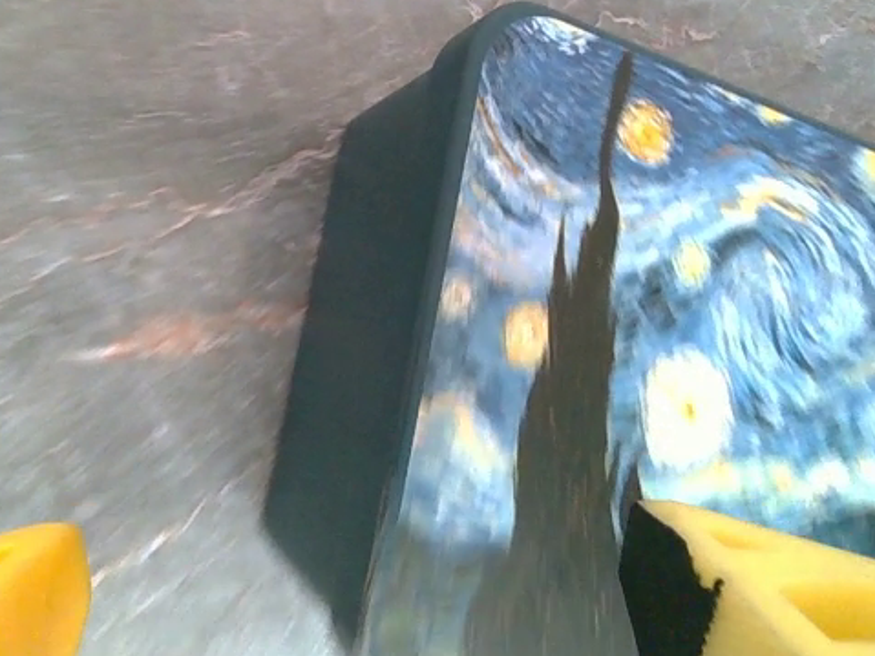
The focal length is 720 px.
The box located at x=645, y=346 is positioned to the gripper's right.
Only counting the approach direction, the box located at x=645, y=346 is forward of the fingertip plane by 4.9 centimeters.
